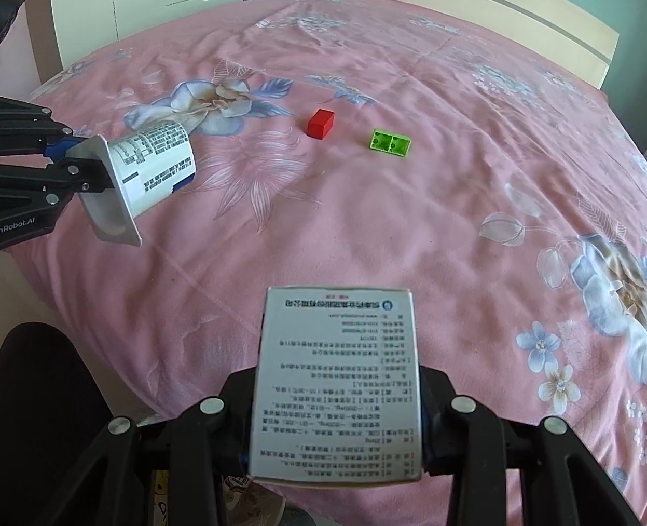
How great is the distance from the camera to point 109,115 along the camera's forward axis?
36.4cm

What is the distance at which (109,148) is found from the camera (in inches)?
5.05

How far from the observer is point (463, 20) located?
4.386 feet

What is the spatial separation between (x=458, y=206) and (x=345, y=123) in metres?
0.18

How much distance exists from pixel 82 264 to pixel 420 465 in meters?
0.29

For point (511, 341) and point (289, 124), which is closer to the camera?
point (511, 341)

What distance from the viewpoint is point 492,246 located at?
272 millimetres

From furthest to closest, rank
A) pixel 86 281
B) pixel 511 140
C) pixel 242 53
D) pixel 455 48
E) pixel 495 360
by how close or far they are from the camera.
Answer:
pixel 455 48
pixel 242 53
pixel 511 140
pixel 86 281
pixel 495 360

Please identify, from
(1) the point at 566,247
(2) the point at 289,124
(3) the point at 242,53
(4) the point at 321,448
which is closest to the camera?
(4) the point at 321,448

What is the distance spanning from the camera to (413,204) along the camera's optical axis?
0.29m

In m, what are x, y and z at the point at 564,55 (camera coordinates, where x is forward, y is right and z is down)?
(1.162, 1.405, -1.244)

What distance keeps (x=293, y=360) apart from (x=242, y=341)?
131 millimetres

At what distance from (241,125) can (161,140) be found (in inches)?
8.22

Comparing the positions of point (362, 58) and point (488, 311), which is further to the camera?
point (362, 58)

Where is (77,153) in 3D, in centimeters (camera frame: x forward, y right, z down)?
(13.4, -14.2, -6.3)

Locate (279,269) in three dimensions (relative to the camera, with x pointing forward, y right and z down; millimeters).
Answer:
(225, -31, 4)

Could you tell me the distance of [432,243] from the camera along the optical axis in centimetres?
27.0

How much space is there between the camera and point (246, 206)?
266 mm

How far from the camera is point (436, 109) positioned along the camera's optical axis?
1.419 feet

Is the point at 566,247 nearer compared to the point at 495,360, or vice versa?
the point at 495,360

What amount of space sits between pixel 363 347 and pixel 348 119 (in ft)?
1.20

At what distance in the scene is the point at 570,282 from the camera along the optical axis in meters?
0.25

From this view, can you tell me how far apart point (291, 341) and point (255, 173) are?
24.4 centimetres
